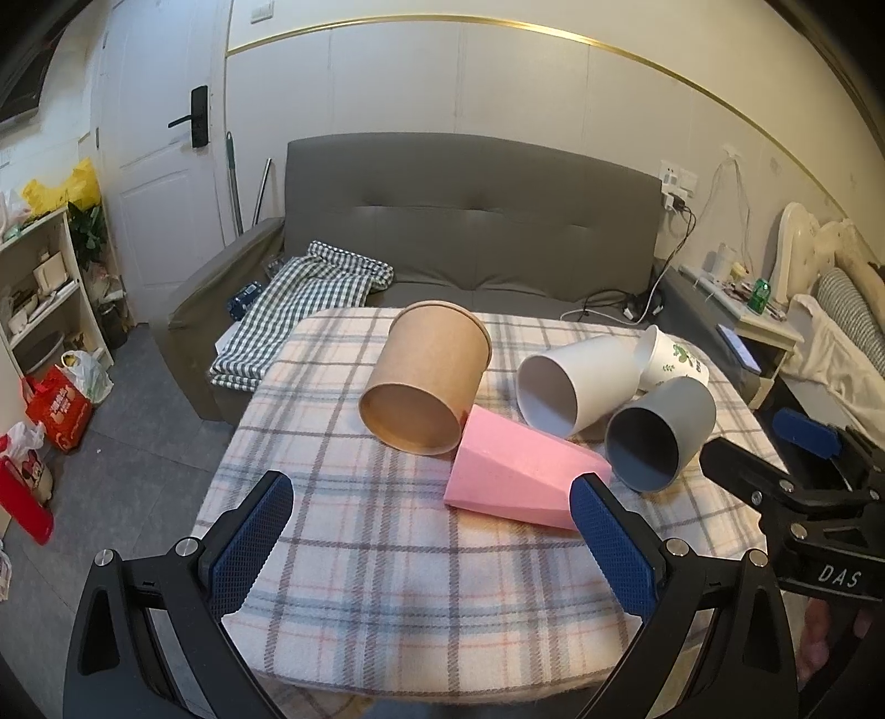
If the image were rotated 90 degrees clockwise, would the grey cup at (652, 435) be above or below the brown paper cup at (419, 395)?
Answer:
below
From the camera's angle, does the brown paper cup at (419, 395) head right if it's pushed at the grey cup at (652, 435)?
Answer:
yes
